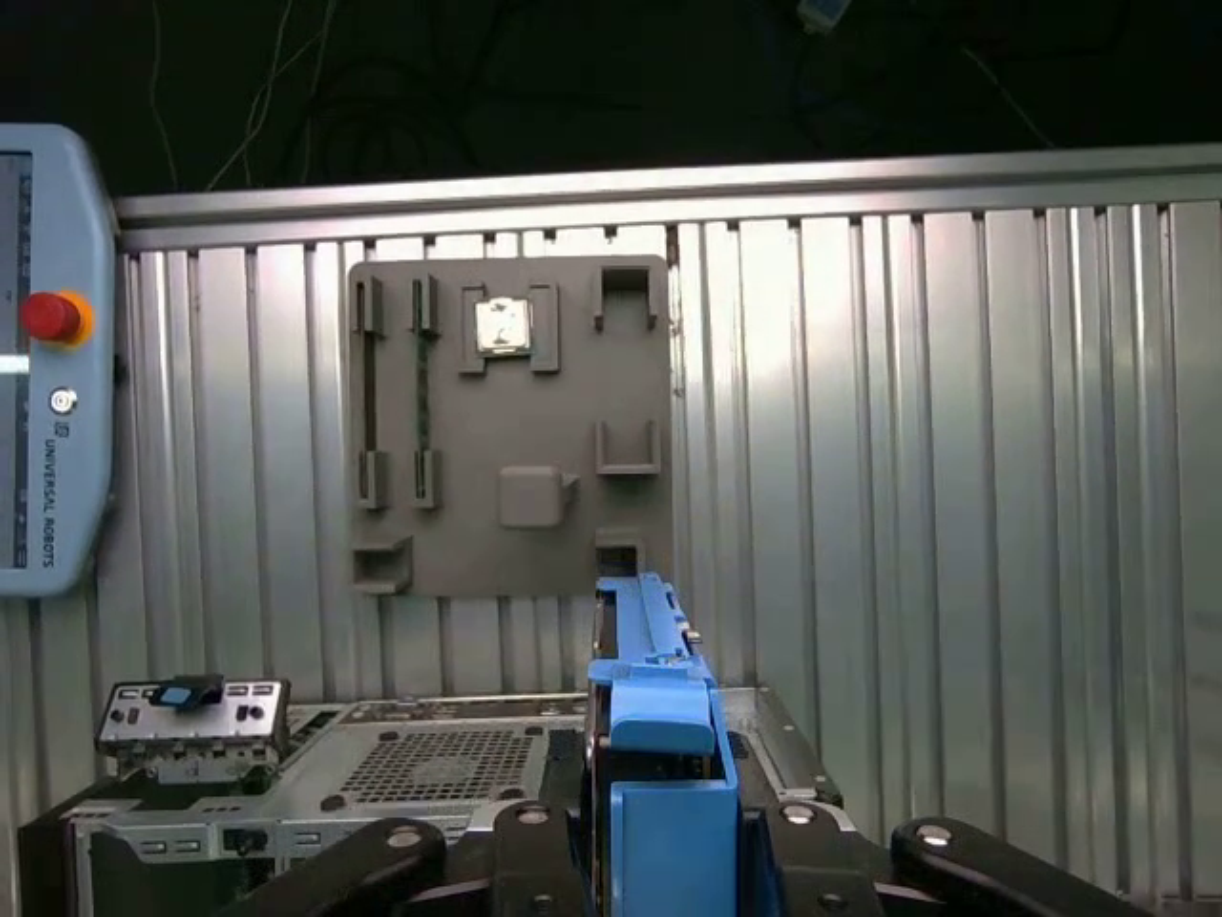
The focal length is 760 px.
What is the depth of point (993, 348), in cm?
48.5
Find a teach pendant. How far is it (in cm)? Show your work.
Pixel: (50, 363)
Opposite edges: (59, 127), (59, 595)
Size in the image = 595 - 127 = 468 px
True size ~ 29.0 cm
Distance from the camera = focal length * true size / size in the image = 760 * 29.0 / 468 = 47.1 cm
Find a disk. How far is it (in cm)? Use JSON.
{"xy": [644, 669], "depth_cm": 14.9}
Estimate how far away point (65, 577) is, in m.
0.466
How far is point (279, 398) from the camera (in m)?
0.493
